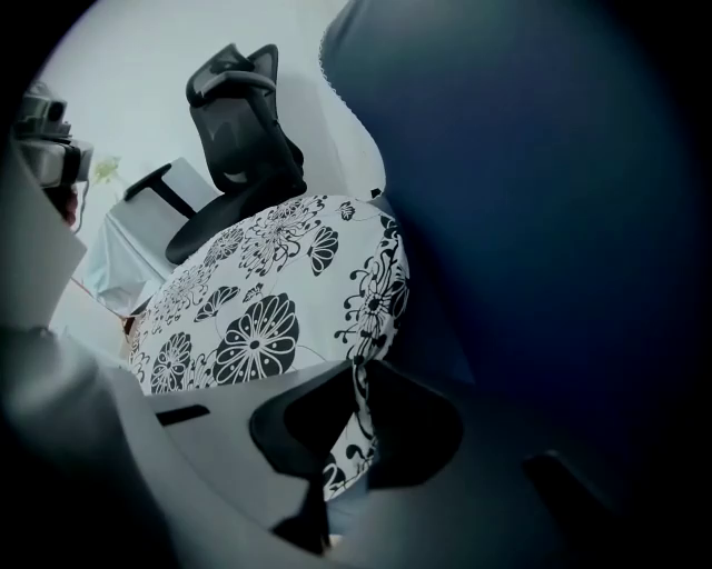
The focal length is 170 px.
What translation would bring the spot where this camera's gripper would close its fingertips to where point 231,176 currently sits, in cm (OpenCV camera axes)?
(-58.5, -54.6, 48.4)

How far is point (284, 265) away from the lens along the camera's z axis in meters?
0.184

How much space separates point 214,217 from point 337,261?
509 millimetres

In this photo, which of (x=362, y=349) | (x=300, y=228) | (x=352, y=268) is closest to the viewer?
(x=362, y=349)

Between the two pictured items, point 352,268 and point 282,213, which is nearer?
point 352,268

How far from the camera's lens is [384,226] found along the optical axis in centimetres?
15.2

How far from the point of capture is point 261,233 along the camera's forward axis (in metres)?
0.245

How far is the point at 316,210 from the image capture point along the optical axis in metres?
0.215

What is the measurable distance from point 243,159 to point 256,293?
777 millimetres

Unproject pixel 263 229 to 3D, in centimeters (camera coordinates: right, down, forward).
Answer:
(-16.0, -8.8, 25.1)

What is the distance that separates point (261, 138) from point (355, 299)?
809mm

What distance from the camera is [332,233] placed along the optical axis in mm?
175

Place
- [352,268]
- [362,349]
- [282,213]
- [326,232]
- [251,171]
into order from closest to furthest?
[362,349] → [352,268] → [326,232] → [282,213] → [251,171]

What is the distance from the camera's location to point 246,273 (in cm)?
19.9

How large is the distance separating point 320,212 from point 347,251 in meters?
0.089

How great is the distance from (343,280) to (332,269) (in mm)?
17

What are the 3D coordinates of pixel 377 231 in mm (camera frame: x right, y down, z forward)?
(17, -47, 153)

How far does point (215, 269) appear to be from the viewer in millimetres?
225

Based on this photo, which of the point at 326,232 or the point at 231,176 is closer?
the point at 326,232

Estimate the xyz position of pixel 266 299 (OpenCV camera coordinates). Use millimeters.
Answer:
(-98, 19, 164)

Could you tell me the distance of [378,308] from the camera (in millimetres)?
123

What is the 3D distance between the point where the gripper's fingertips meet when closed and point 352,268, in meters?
0.078

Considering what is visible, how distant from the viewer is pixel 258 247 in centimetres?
22.8

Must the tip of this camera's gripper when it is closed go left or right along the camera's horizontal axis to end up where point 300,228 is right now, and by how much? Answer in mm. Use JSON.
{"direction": "left", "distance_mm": 70}

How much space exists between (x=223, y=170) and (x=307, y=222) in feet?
2.638

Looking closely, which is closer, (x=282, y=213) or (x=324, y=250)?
(x=324, y=250)
